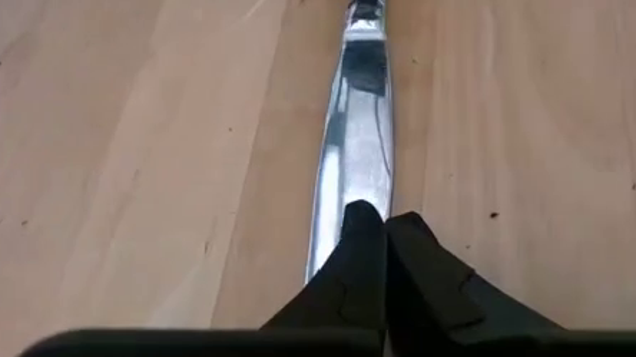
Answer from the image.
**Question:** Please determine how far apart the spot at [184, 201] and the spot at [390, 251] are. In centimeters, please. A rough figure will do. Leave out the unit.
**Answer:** 7

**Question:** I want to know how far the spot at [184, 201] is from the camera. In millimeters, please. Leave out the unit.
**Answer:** 132

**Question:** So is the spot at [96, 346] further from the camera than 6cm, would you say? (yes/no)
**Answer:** No

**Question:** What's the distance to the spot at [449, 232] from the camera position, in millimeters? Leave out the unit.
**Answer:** 112

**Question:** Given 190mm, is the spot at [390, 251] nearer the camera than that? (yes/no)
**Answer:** Yes

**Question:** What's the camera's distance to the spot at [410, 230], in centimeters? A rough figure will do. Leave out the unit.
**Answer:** 9

